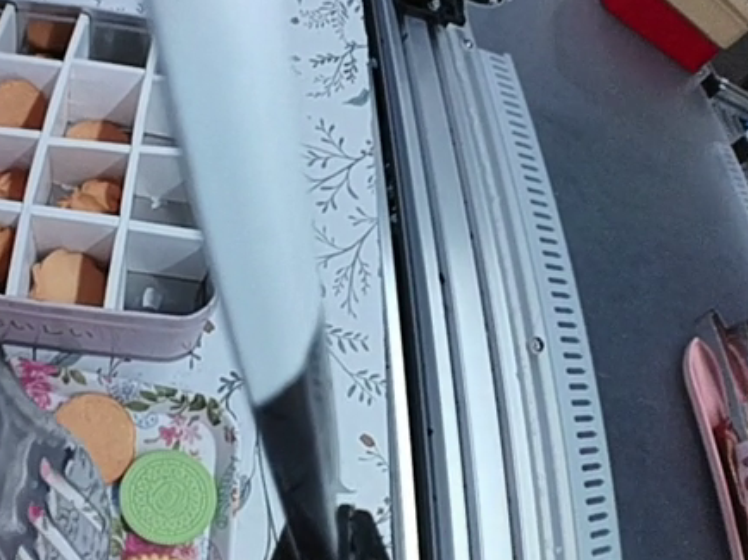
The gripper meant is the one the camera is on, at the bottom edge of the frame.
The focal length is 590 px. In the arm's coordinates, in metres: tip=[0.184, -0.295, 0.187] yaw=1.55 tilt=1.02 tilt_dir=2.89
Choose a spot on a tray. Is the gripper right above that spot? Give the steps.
Tray: at (147, 231)
Where the gripper would land: (196, 539)
Error right in the image ~ -0.038 m
Error up in the image ~ 0.128 m
Image right, in the arm's axes = (cos(yaw), sin(yaw)) = (cos(1.55), sin(1.55)) = (0.021, 1.000)
Image up, in the arm's axes = (-sin(yaw), cos(yaw)) = (-1.000, 0.021)
Move = error right * image right + error up * image up = -0.038 * (0.021, 1.000) + 0.128 * (-1.000, 0.021) = (-0.129, -0.035) m
New position = tip + move = (0.184, -0.295) + (-0.129, -0.035) = (0.055, -0.330) m
Length of the move = sqrt((-0.129)**2 + (-0.035)**2) = 0.134 m
Lined up (within 0.02 m)? 0.134 >= 0.02, so no
